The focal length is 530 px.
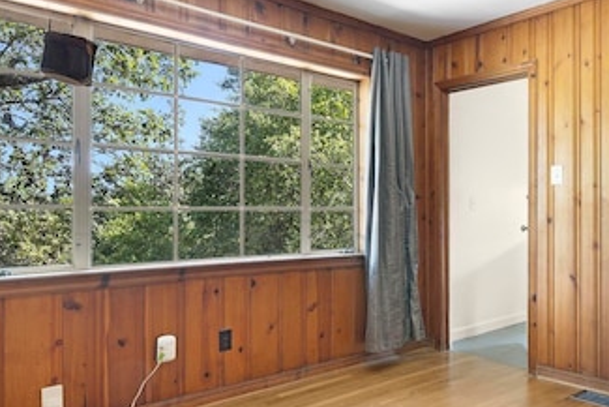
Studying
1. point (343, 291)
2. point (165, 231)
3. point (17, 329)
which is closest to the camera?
point (17, 329)

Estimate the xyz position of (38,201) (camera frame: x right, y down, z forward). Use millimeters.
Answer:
(-1224, 4, 2672)

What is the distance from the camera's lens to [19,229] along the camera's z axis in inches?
104

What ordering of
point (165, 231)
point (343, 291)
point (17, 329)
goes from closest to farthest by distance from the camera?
point (17, 329)
point (165, 231)
point (343, 291)

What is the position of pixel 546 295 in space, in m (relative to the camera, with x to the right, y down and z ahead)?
(1.61, 0.61, 3.29)

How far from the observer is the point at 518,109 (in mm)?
4905

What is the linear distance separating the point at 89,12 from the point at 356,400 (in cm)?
245

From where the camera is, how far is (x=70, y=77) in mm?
2280

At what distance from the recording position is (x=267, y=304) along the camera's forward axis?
3.27m

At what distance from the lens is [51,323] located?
2.57 m

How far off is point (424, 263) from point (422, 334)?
586 mm

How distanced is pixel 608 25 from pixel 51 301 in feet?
11.0

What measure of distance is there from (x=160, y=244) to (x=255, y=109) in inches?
40.1

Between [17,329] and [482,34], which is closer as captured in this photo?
[17,329]

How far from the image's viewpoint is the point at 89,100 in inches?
110

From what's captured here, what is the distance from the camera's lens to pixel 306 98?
362 cm

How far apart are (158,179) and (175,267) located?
485 millimetres

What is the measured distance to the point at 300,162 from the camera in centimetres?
357

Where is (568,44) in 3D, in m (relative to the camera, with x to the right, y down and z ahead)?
(1.68, -1.00, 3.22)

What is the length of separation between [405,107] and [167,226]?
1.89 metres

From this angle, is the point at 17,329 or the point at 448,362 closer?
the point at 17,329

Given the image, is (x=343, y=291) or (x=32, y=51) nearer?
(x=32, y=51)

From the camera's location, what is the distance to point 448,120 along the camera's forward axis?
13.4ft
